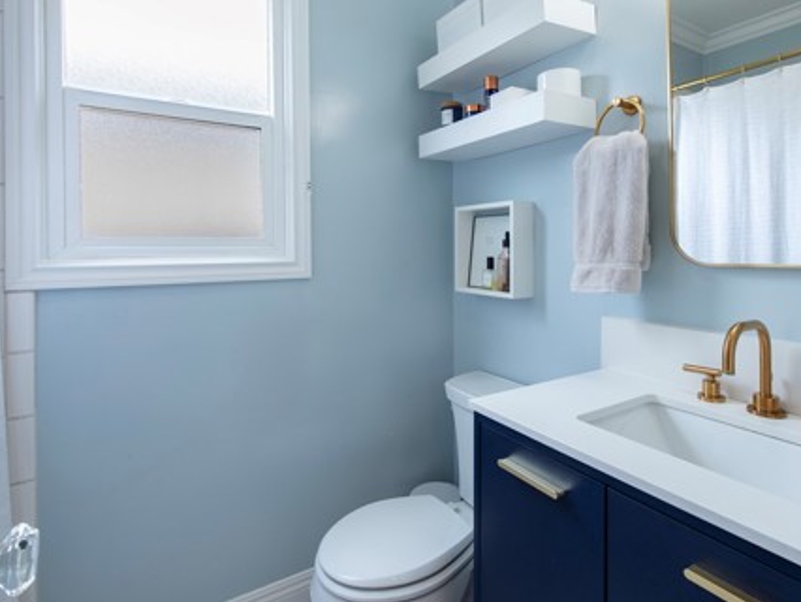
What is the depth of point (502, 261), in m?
1.609
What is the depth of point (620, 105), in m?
1.244
